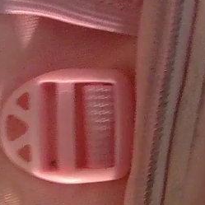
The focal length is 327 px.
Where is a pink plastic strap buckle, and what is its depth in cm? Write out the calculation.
Position in the image: (67, 137)
Endpoints: (65, 69), (65, 183)
Size in the image = 183 - 69 = 114 px
Actual size ≈ 3.0 cm
Depth = focal length · actual size / size in the image = 327 · 3.0 / 114 = 8.6 cm
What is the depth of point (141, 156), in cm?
8.2
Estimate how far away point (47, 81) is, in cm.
8.4
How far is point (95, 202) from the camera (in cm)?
9.3
